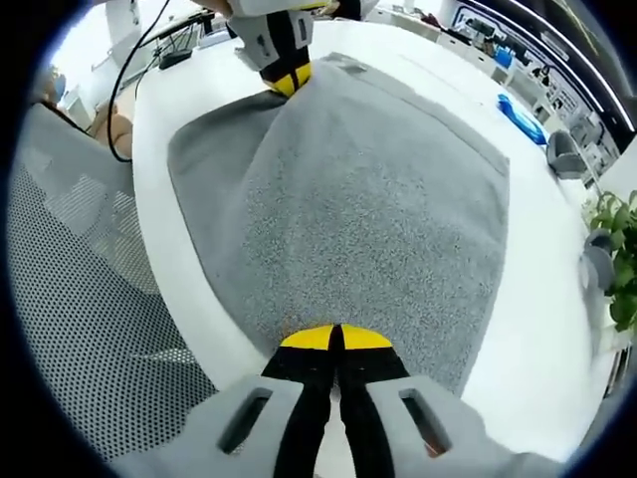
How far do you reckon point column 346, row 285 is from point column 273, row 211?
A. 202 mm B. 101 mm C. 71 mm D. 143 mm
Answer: C. 71 mm
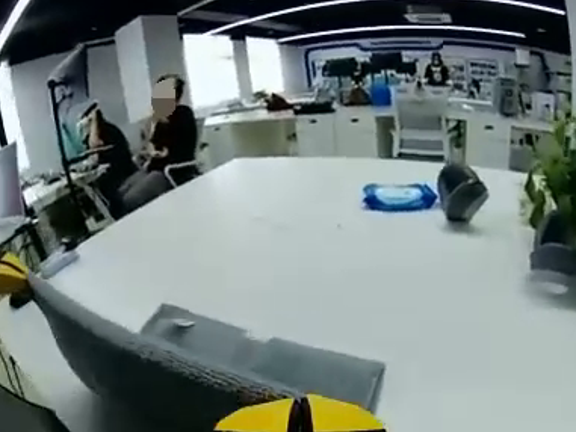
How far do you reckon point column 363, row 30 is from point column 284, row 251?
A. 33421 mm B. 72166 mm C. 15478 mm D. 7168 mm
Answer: D. 7168 mm
